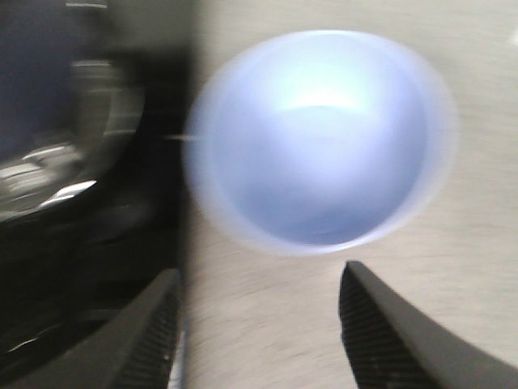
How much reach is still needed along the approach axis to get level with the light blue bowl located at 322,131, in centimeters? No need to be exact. Roughly 19 cm
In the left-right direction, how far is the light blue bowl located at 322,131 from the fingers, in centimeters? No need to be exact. Right: 5 cm
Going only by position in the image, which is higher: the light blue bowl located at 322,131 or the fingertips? The light blue bowl located at 322,131
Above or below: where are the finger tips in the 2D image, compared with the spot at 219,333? Above
